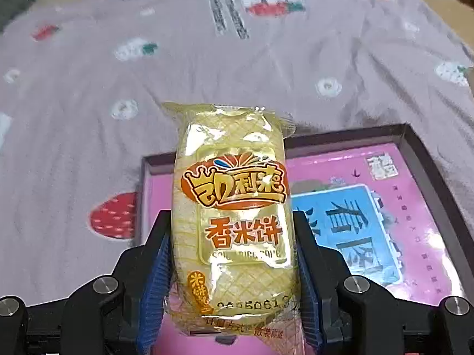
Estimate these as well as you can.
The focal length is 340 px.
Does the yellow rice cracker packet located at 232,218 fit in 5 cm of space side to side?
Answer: Yes.
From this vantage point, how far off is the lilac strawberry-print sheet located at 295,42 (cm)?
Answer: About 52.7 cm.
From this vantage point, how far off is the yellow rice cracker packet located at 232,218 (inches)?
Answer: About 4.1 in.
